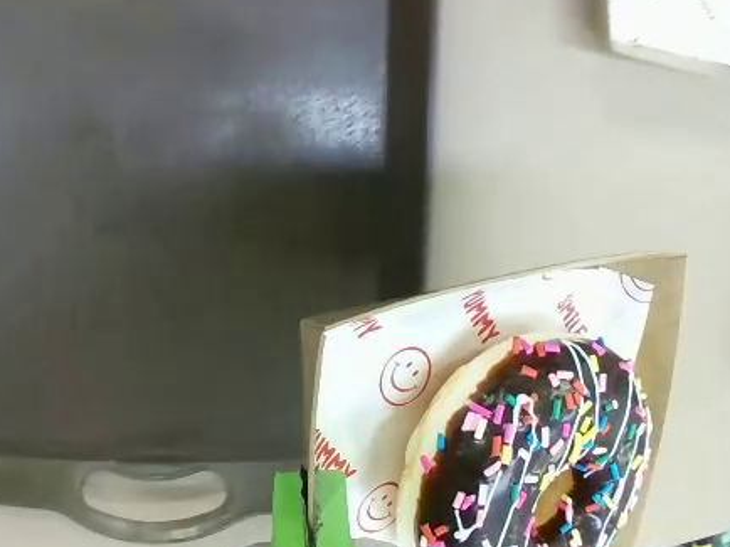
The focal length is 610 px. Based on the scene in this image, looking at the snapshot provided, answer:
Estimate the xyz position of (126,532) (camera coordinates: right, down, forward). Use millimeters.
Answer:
(-133, 145, 302)

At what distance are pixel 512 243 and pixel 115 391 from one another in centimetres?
22.9

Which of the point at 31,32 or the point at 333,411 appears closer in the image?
the point at 333,411

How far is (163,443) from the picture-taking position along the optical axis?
320 mm

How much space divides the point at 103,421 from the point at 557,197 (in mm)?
278

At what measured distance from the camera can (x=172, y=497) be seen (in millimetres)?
329

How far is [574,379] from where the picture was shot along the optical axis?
0.168 m

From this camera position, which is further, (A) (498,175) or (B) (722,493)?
(B) (722,493)

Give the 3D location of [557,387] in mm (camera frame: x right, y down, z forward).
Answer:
(55, 32, 165)

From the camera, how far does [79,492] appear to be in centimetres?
30.5

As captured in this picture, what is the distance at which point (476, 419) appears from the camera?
0.514 feet

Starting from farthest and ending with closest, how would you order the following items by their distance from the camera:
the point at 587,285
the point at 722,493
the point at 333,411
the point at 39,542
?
1. the point at 722,493
2. the point at 39,542
3. the point at 587,285
4. the point at 333,411

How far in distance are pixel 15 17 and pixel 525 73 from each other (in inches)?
10.03

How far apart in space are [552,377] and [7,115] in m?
0.265

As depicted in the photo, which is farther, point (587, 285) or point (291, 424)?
point (291, 424)

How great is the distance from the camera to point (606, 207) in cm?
32.7

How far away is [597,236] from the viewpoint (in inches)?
13.02

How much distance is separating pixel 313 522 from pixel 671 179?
30.5 cm

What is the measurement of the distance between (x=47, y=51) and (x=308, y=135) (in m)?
0.133

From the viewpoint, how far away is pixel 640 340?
0.630 ft

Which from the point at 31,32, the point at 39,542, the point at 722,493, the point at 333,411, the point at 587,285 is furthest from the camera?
the point at 722,493

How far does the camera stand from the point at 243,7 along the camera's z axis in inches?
10.27

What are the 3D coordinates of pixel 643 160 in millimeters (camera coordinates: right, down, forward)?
(160, -66, 323)
